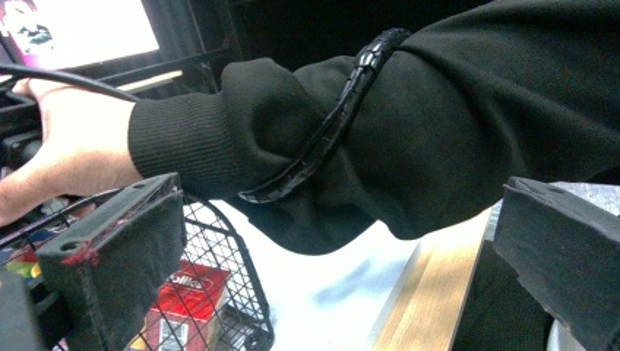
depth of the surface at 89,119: 170 mm.
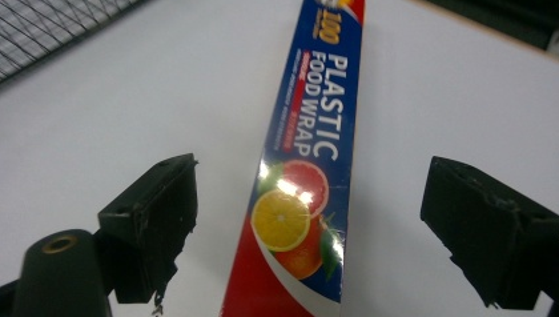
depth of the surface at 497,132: 246 mm.
